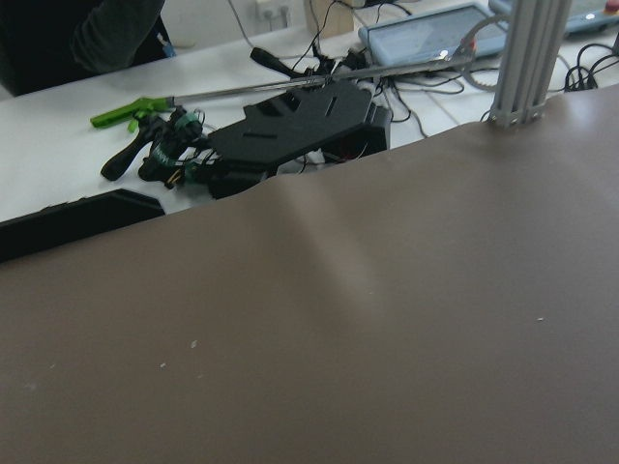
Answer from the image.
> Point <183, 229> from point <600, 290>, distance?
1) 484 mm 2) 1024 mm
1)
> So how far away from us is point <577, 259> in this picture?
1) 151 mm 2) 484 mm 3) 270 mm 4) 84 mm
2)
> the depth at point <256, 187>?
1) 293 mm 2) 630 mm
2)
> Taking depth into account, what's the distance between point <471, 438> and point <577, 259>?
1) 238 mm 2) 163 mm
1)
